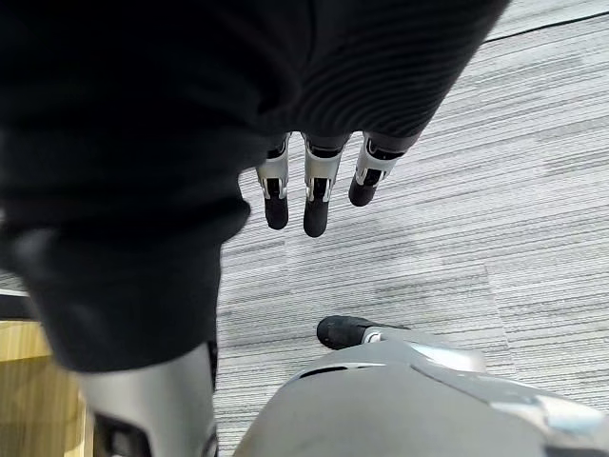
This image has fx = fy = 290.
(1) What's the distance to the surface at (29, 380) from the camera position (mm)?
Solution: 361
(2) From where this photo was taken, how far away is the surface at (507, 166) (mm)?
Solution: 538
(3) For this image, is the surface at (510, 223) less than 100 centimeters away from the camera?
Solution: Yes
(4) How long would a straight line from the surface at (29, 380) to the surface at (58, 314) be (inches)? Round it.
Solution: 18
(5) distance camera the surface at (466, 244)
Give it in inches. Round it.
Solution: 21
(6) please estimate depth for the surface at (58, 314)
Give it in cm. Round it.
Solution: 5
